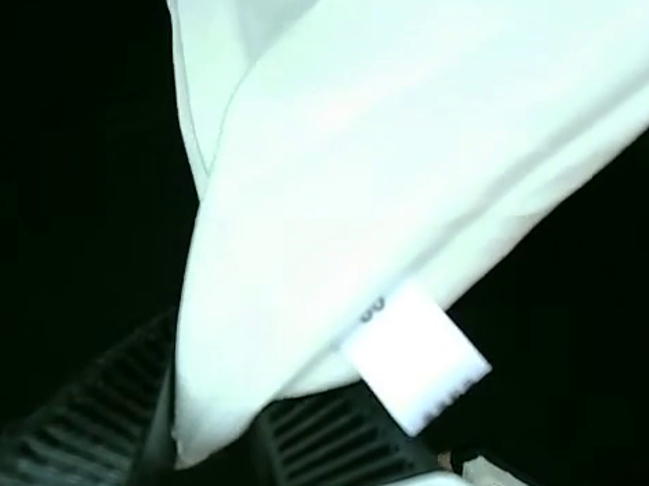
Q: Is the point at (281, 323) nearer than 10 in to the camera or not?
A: yes
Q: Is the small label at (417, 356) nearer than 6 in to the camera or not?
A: yes
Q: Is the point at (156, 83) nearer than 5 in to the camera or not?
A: no
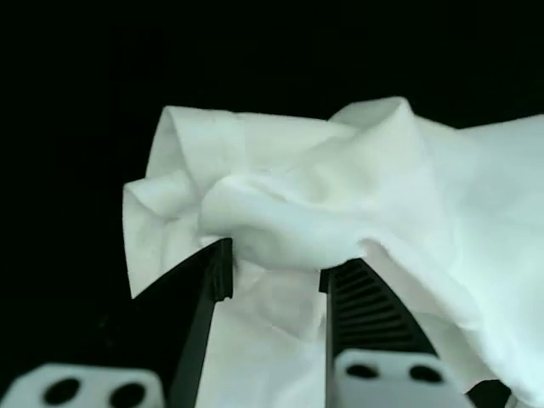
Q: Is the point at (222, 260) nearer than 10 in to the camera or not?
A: yes
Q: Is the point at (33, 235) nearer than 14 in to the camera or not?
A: yes
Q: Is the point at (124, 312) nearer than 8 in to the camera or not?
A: yes
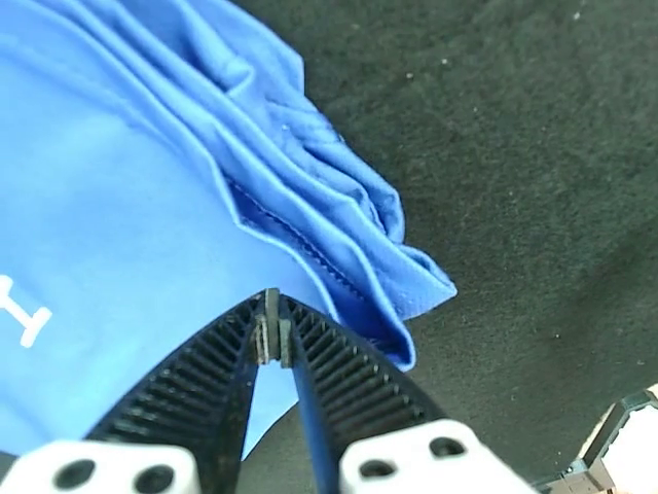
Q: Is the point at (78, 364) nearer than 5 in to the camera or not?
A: no
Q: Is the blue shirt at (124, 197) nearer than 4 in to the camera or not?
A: no
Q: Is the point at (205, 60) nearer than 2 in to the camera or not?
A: no
